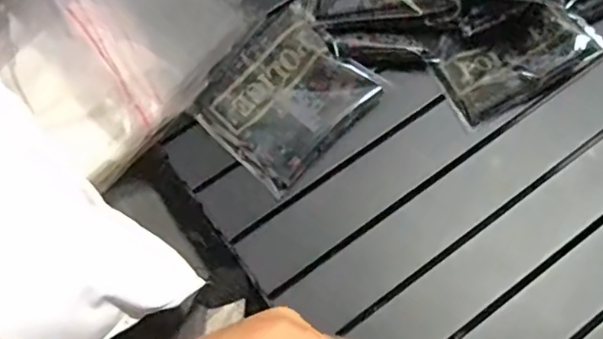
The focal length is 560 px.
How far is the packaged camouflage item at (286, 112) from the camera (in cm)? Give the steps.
Endpoints: (364, 67), (257, 180)
Real span ≈ 14.0 cm
Span in pixels = √((364 - 257)² + (180 - 67)²) = 156 px
Distance from the camera = focal length × real span / span in pixels = 560 × 14.0 / 156 = 50.3 cm
